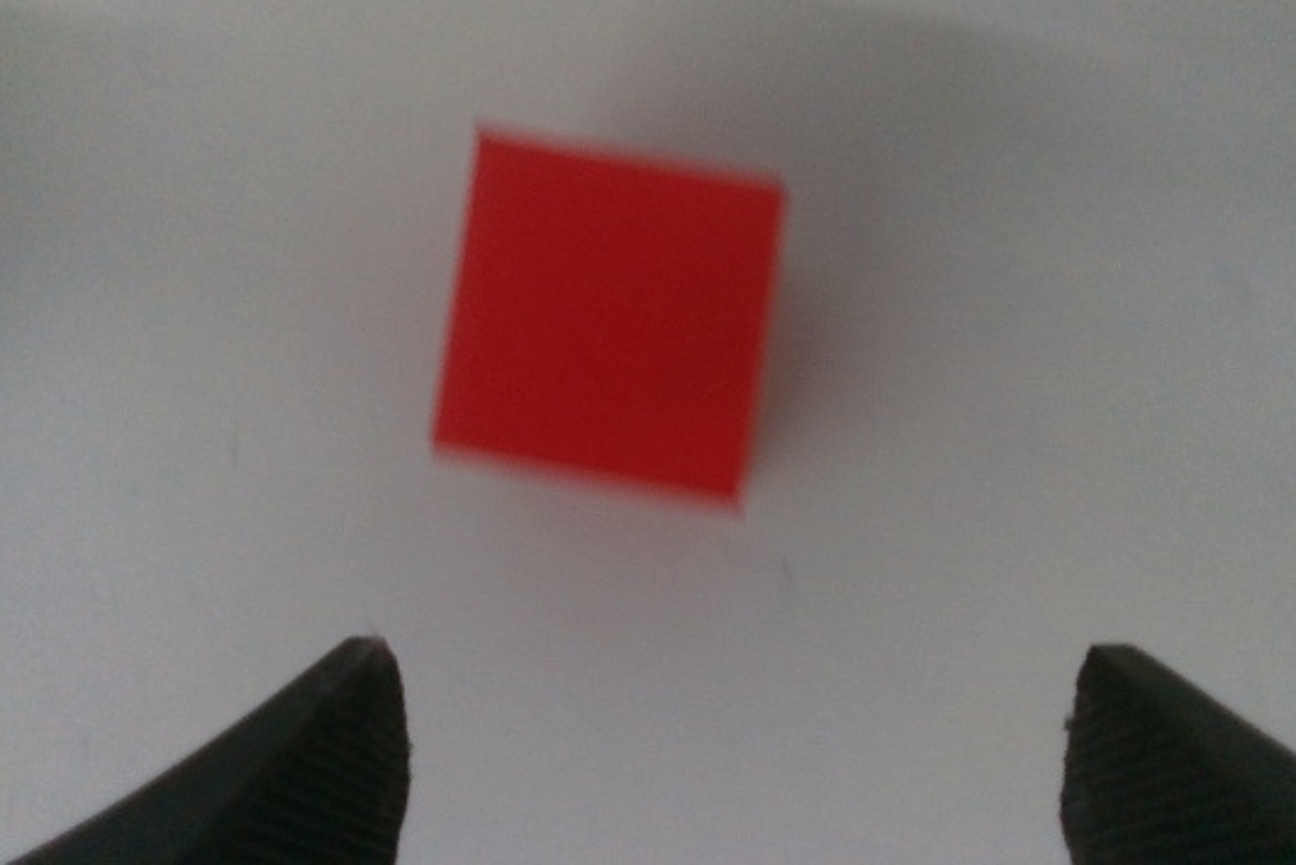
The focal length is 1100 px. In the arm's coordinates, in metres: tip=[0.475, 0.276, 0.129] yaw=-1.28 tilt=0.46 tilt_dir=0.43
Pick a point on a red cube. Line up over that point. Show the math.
Red cube: at (615, 283)
Spot straight below the gripper: (748, 633)
Gap right in the image ≈ -0.021 m
Gap up in the image ≈ 0.059 m
Image right, in the arm's axes = (cos(yaw), sin(yaw)) = (cos(-1.28), sin(-1.28)) = (0.287, -0.958)
Image up, in the arm's axes = (-sin(yaw), cos(yaw)) = (0.958, 0.287)
Move = gap right × image right + gap up × image up = -0.021 × (0.287, -0.958) + 0.059 × (0.958, 0.287) = (0.050, 0.037) m
Goal = tip + move = (0.475, 0.276) + (0.050, 0.037) = (0.525, 0.313) m
Distance to move = √(0.050² + 0.037²) = 0.062 m
Lined up before moving (within 0.02 m)? 0.062 ≥ 0.02, so no
